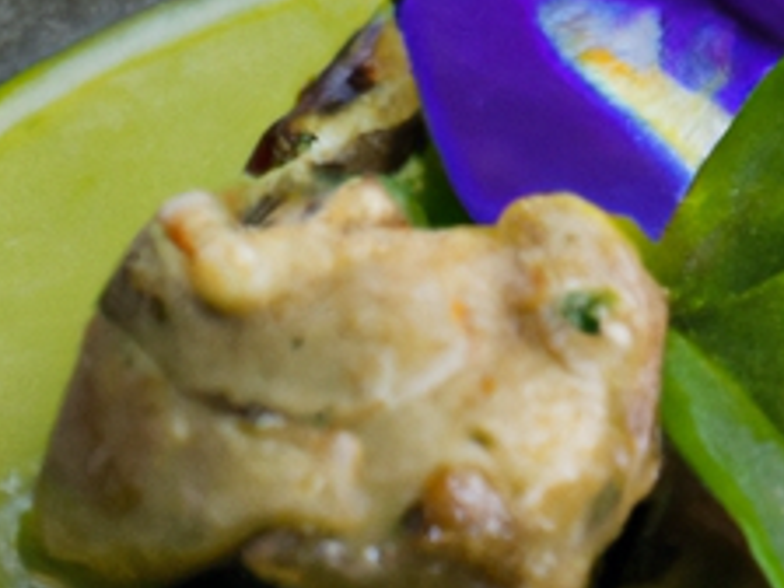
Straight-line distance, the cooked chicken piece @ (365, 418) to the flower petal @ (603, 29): 0.060 m.
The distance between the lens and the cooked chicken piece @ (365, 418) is 0.223 m.
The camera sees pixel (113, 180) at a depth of 0.304 m.
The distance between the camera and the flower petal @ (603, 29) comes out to 0.272 m.
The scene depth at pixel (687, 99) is 0.270 m.
